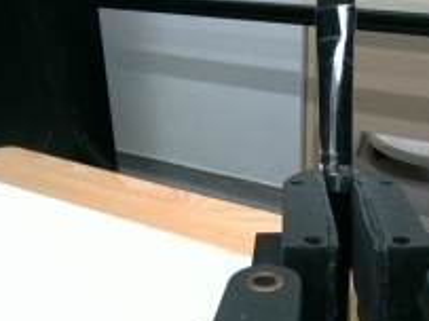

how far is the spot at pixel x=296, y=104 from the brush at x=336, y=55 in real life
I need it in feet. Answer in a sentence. distance from the brush at x=336, y=55 to the spot at pixel x=296, y=104 is roughly 4.5 feet
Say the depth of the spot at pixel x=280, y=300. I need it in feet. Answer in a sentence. The spot at pixel x=280, y=300 is at a depth of 0.2 feet.
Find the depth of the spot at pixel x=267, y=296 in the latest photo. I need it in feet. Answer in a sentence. The spot at pixel x=267, y=296 in the latest photo has a depth from the camera of 0.2 feet.
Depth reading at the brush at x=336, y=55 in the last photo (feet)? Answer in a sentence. The picture puts the brush at x=336, y=55 in the last photo at a depth of 0.3 feet.
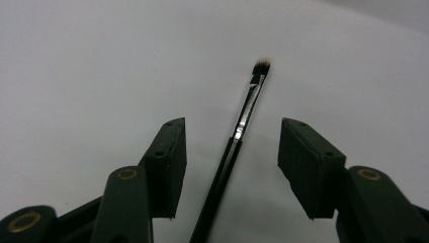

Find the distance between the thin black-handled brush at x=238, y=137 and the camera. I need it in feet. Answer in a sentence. Measured from the camera, the thin black-handled brush at x=238, y=137 is 0.4 feet away.
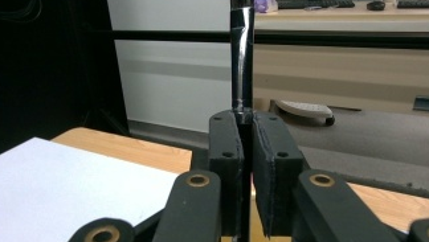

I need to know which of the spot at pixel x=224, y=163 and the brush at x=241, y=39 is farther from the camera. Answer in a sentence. From the camera's viewpoint, the farther of the spot at pixel x=224, y=163 and the brush at x=241, y=39 is the brush at x=241, y=39.
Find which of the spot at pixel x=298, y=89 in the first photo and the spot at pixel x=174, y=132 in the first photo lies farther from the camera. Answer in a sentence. Depth comparison of the spot at pixel x=298, y=89 in the first photo and the spot at pixel x=174, y=132 in the first photo: the farther is the spot at pixel x=174, y=132 in the first photo.
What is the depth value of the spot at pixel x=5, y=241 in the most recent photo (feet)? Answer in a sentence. The depth of the spot at pixel x=5, y=241 in the most recent photo is 1.2 feet.
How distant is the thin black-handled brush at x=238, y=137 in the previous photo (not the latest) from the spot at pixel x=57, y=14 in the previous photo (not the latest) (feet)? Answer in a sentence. A straight line from the spot at pixel x=57, y=14 in the previous photo (not the latest) to the thin black-handled brush at x=238, y=137 in the previous photo (not the latest) would be 0.5 feet long.
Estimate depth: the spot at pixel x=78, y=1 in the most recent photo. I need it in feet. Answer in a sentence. The spot at pixel x=78, y=1 in the most recent photo lies at roughly 4.5 feet from the camera.
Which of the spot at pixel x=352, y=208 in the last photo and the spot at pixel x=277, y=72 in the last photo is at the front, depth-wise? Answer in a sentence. Between the spot at pixel x=277, y=72 in the last photo and the spot at pixel x=352, y=208 in the last photo, the nearer to the camera turns out to be the spot at pixel x=352, y=208 in the last photo.
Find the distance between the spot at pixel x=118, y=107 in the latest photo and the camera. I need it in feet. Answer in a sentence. The camera is separated from the spot at pixel x=118, y=107 in the latest photo by 5.7 feet.
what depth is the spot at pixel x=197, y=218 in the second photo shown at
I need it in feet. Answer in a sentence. From the lens, the spot at pixel x=197, y=218 in the second photo shown is about 0.4 feet away.
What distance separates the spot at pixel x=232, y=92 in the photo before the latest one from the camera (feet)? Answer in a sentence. The spot at pixel x=232, y=92 in the photo before the latest one appears at a camera distance of 0.4 feet.
